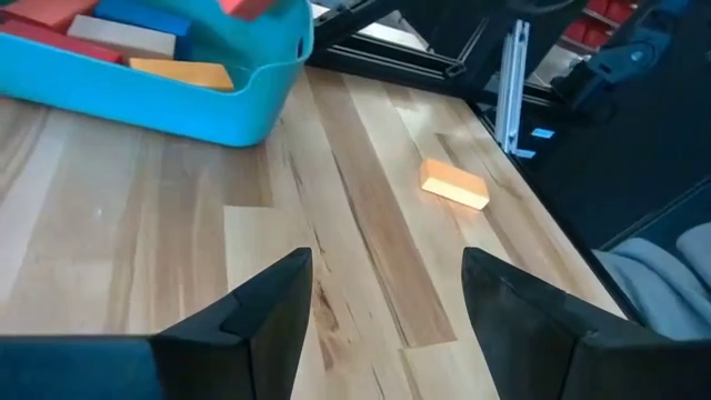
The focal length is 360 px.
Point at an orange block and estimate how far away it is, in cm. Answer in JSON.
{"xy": [450, 182], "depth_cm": 31.1}
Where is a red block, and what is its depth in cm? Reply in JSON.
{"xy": [26, 28], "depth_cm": 21.5}
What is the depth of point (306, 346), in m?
0.184
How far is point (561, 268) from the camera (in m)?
0.310
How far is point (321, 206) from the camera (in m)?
0.254
